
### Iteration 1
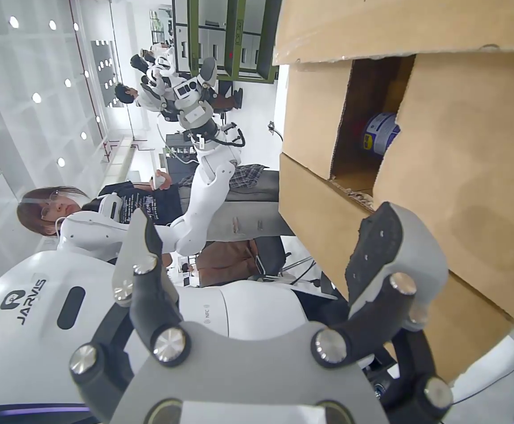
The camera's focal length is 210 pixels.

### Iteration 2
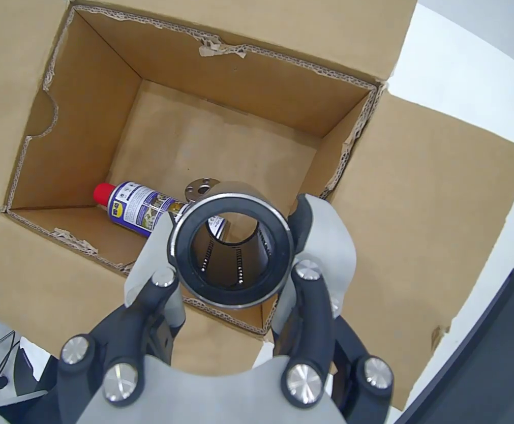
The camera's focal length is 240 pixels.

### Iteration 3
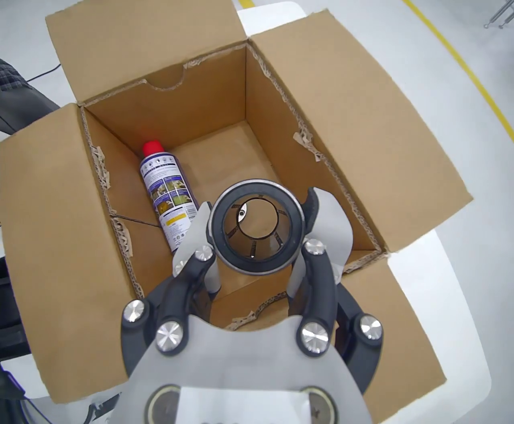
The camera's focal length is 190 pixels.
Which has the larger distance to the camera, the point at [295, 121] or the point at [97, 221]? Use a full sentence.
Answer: Of the point at [295, 121] and the point at [97, 221], the camera is farther from the point at [295, 121].
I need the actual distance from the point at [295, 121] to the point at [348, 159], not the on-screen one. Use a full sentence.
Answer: The vector from the point at [295, 121] to the point at [348, 159] has a length of 74 mm.
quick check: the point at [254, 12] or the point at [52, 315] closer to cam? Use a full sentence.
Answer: Between the point at [254, 12] and the point at [52, 315], the one closer to the camera is the point at [52, 315].
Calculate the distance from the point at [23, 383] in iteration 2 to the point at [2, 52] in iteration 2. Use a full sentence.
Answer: Going straight from the point at [23, 383] in iteration 2 to the point at [2, 52] in iteration 2 covers 967 mm.
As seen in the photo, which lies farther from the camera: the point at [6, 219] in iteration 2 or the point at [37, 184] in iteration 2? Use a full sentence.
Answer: Comparing the point at [6, 219] in iteration 2 with the point at [37, 184] in iteration 2, the object at greater depth is the point at [37, 184] in iteration 2.
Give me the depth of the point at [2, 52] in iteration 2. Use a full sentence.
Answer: In camera coordinates, the point at [2, 52] in iteration 2 has a depth of 193 mm.
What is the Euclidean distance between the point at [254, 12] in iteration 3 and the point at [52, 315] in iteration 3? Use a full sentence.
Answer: The straight-line distance between the point at [254, 12] in iteration 3 and the point at [52, 315] in iteration 3 is 668 mm.
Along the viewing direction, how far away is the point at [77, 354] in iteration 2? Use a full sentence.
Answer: The range from the camera to the point at [77, 354] in iteration 2 is 62 mm.
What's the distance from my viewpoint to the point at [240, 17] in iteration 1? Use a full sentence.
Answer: The depth of the point at [240, 17] in iteration 1 is 1291 mm.
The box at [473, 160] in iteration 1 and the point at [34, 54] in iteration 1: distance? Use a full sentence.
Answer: The vector from the box at [473, 160] in iteration 1 to the point at [34, 54] in iteration 1 has a length of 8123 mm.
